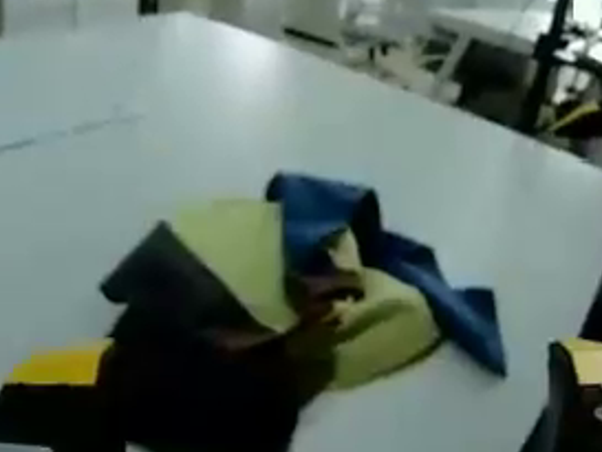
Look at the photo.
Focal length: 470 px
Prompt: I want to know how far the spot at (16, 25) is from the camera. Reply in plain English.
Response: From where the picture was taken, the spot at (16, 25) is about 184.9 cm away.

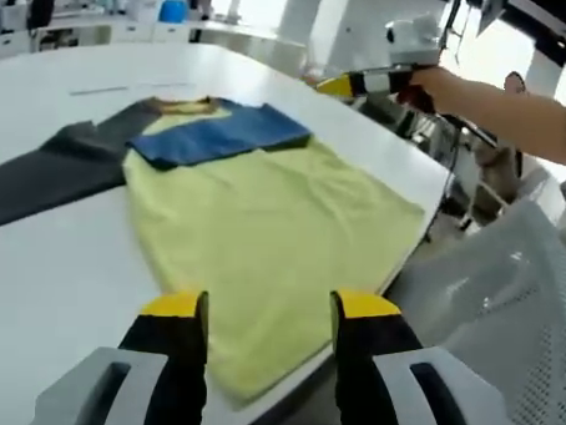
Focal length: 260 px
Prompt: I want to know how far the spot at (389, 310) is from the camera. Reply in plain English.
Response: From where the picture was taken, the spot at (389, 310) is about 8.8 cm away.

